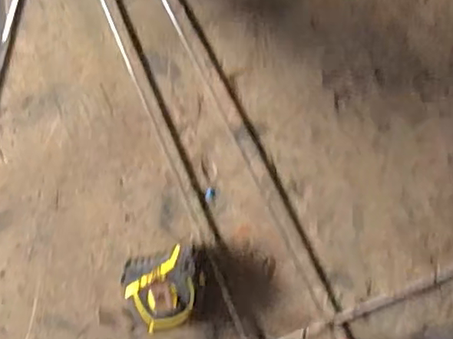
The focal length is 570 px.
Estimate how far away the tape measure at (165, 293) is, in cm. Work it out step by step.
Opposite edges: (174, 245), (173, 329)
Real span ~ 7.7 cm
Apparent span = sqrt((174 - 173)**2 + (329 - 245)**2) = 84 px
Depth = focal length * real span / apparent span = 570 * 7.7 / 84 = 52.2 cm
